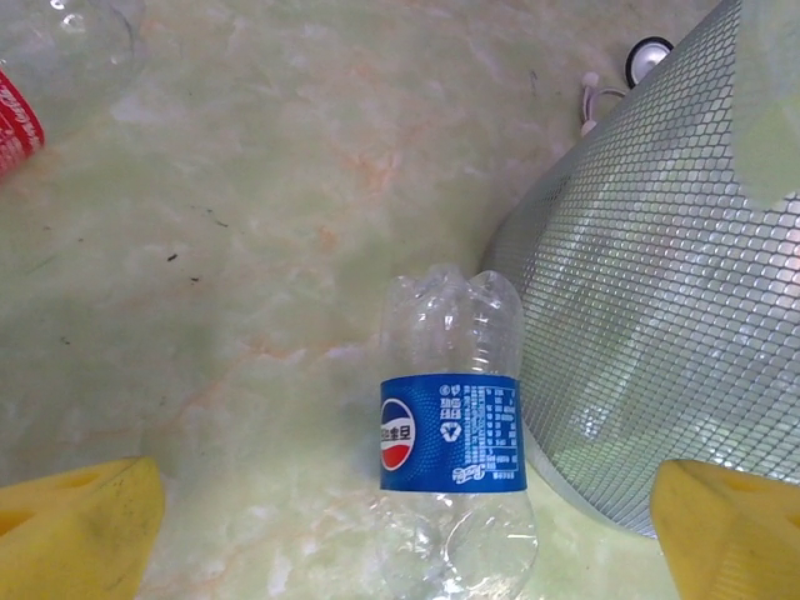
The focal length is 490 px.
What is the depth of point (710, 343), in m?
0.154
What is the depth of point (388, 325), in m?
0.218
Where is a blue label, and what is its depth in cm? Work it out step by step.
Position in the image: (451, 428)
Edge pixels: (381, 433), (521, 433)
Size in pixels = 521 - 381 = 140 px
Real size ≈ 5.3 cm
Depth = focal length * real size / size in pixels = 490 * 5.3 / 140 = 18.6 cm
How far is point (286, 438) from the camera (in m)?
0.203
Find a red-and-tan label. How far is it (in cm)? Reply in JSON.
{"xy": [20, 128], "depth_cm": 17.0}
